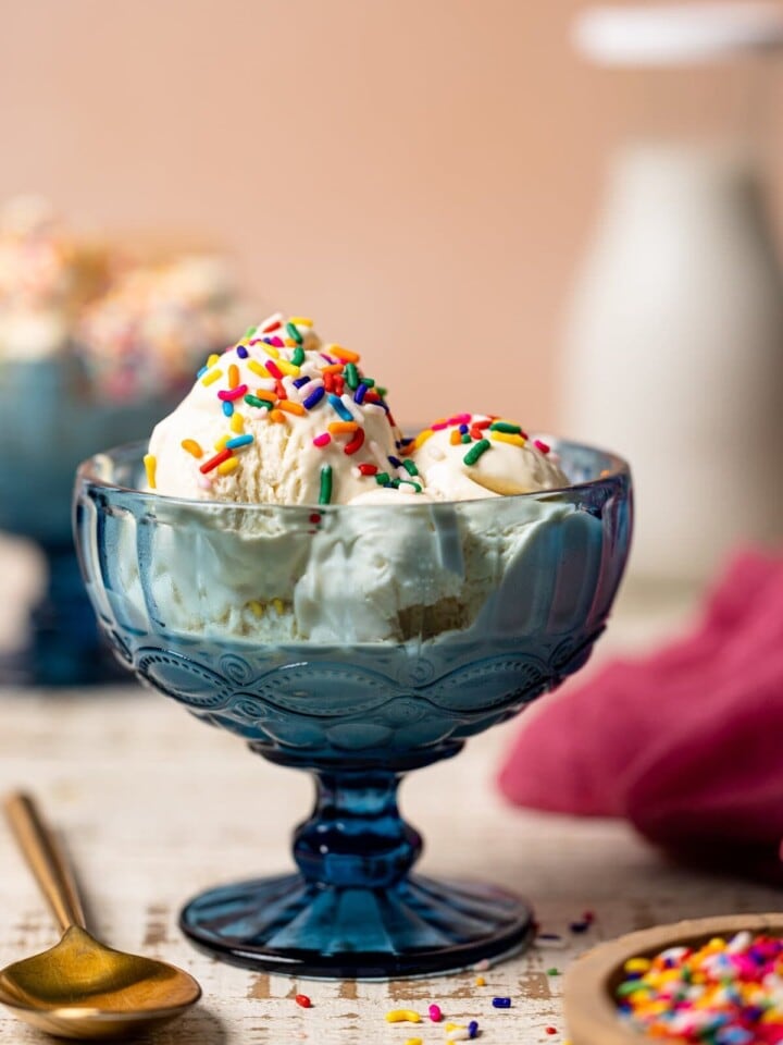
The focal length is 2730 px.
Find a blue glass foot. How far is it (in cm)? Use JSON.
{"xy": [356, 901], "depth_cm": 55.4}
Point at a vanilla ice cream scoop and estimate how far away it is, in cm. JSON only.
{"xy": [281, 426], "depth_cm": 52.2}
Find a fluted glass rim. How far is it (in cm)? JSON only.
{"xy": [193, 503], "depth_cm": 50.7}
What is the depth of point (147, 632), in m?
0.523
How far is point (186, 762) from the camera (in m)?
0.692
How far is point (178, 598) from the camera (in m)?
0.515
